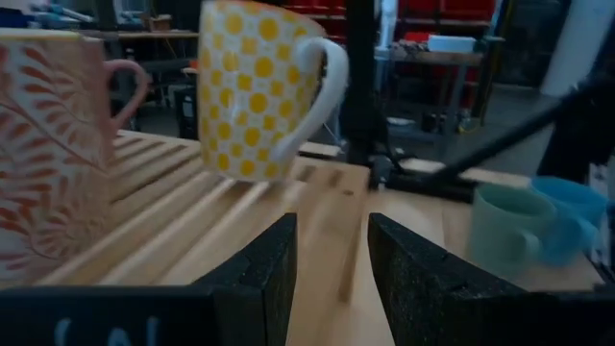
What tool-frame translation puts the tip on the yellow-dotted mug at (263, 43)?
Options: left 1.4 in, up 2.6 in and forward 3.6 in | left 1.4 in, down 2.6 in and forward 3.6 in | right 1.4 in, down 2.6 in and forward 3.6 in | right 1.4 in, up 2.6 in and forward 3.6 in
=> left 1.4 in, up 2.6 in and forward 3.6 in
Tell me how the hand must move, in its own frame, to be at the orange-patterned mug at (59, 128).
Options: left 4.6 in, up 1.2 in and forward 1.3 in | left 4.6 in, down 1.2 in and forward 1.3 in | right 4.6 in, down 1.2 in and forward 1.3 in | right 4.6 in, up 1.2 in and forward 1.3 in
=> left 4.6 in, up 1.2 in and forward 1.3 in
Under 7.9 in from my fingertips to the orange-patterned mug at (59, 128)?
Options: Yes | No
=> Yes
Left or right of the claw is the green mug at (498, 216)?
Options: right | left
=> right
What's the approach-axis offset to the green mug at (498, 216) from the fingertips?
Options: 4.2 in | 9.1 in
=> 9.1 in
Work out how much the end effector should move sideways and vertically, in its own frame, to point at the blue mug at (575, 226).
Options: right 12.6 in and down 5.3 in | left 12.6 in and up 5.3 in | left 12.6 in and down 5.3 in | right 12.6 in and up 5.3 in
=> right 12.6 in and down 5.3 in
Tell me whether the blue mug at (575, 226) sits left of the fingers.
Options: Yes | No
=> No
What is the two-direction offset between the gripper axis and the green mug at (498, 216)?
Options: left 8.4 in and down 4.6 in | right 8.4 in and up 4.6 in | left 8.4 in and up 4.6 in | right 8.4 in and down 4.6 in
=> right 8.4 in and down 4.6 in
